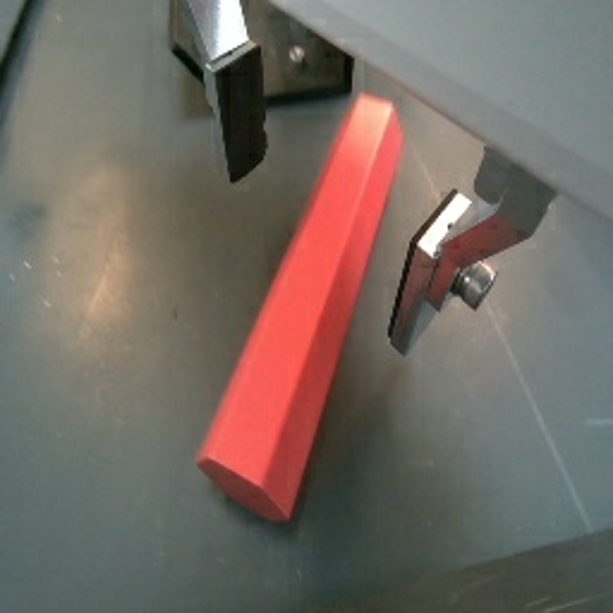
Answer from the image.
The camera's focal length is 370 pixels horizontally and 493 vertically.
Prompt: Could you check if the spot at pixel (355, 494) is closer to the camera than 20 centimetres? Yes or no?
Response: Yes.

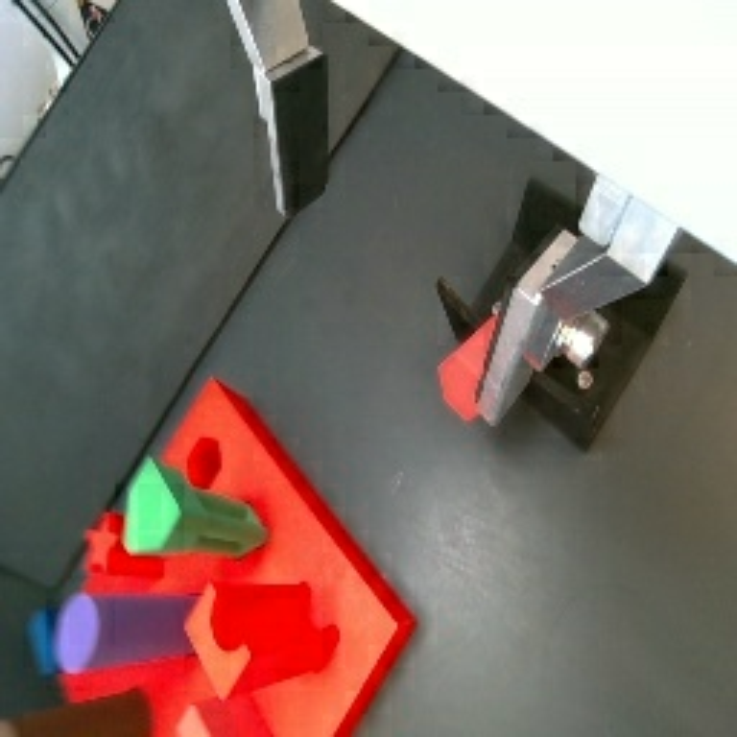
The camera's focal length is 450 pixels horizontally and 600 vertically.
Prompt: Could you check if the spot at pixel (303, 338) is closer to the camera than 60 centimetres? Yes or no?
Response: Yes.

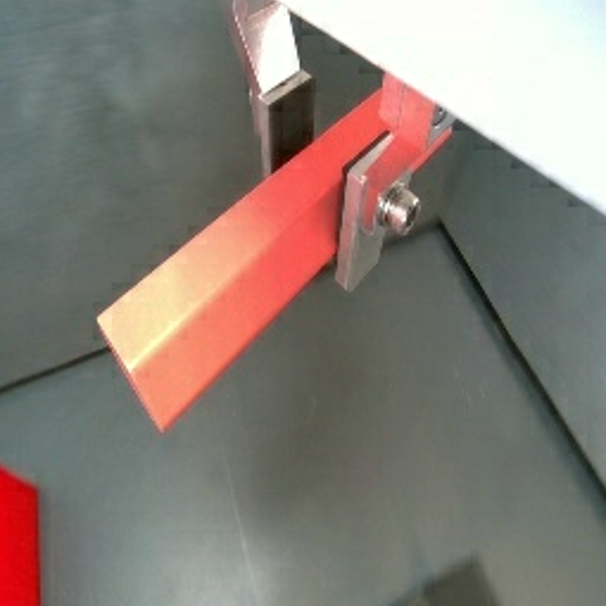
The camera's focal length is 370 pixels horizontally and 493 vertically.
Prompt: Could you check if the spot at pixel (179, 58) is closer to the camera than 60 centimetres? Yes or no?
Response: Yes.

